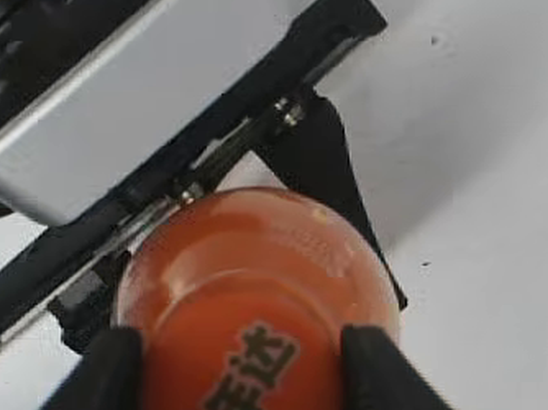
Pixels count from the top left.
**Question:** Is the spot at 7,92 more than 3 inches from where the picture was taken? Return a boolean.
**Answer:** true

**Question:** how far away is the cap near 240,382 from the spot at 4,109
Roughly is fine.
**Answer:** 3 inches

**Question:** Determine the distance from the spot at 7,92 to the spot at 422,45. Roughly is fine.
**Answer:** 9 inches

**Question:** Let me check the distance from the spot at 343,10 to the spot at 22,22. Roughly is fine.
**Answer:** 4 inches

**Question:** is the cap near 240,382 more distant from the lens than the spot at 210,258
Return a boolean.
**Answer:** false

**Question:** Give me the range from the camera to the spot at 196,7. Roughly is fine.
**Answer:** 6 inches

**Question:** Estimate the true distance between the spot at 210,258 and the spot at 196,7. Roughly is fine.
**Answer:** 2 inches

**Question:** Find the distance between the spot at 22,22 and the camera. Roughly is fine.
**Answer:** 8 inches

